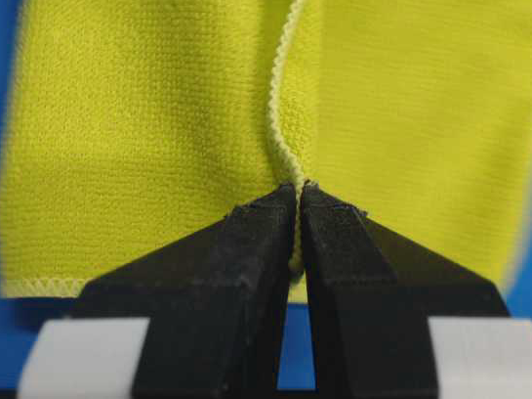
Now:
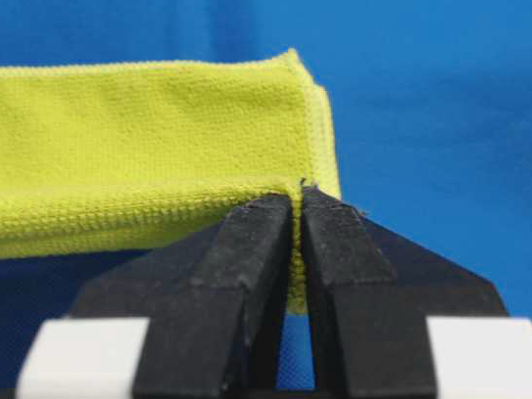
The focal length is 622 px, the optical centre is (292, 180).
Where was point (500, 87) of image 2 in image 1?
out of view
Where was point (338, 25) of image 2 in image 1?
out of view
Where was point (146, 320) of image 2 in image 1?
on the gripper
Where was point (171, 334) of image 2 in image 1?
on the gripper
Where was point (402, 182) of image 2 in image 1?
out of view
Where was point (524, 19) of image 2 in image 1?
out of view
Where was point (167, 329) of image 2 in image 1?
on the gripper
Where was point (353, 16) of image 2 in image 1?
out of view
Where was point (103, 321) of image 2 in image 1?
on the gripper
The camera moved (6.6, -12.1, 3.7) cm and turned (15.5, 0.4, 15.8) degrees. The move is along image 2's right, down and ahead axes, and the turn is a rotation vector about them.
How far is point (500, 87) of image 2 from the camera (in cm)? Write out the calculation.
Match in image 1: out of view, so can't triangulate
Depth ≈ 20.3 cm
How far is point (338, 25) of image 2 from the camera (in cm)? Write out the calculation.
Match in image 1: out of view, so can't triangulate
Depth ≈ 20.5 cm
